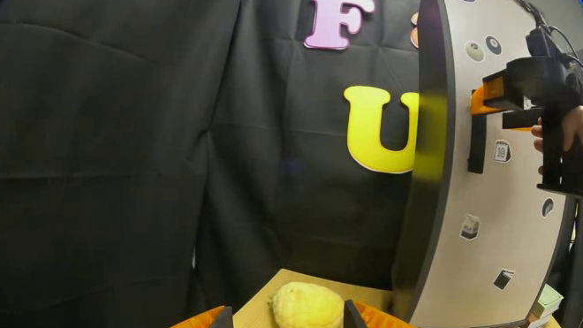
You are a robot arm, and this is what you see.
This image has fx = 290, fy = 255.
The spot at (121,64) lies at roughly 72 cm from the camera.
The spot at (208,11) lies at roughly 101 cm from the camera.
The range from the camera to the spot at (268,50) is 107 cm.
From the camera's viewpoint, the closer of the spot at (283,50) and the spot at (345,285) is the spot at (345,285).
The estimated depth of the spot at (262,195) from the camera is 104 cm.
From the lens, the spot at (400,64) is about 91 cm away.
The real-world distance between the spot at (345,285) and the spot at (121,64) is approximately 109 cm.
